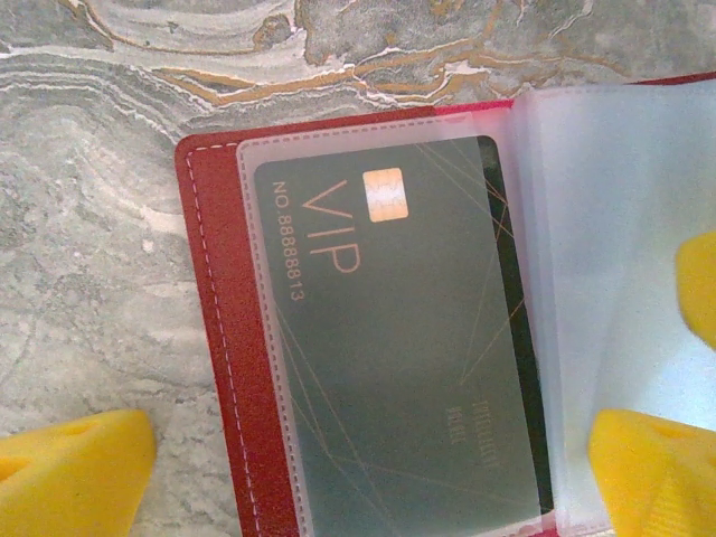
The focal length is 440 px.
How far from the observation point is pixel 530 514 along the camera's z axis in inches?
3.80

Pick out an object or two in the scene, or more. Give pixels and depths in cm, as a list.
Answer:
- dark card marked VIP (391,358): 9.3 cm

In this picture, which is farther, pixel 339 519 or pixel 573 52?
pixel 573 52

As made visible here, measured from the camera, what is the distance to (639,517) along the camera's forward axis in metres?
0.078

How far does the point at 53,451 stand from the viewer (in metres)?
0.070

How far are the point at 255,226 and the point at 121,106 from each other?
42 millimetres

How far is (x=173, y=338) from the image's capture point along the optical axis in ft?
0.315

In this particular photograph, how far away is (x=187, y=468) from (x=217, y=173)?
0.064 metres

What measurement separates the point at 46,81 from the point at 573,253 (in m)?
0.123

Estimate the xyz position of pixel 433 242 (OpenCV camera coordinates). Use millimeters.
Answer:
(15, -6, 95)

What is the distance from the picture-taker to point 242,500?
0.090m

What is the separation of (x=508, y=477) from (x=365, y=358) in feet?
0.136

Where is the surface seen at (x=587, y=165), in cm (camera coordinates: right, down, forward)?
(5.1, -2.3, 9.8)

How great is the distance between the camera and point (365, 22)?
104mm

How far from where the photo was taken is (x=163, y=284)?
96 millimetres

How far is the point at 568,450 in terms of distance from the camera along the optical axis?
100 millimetres
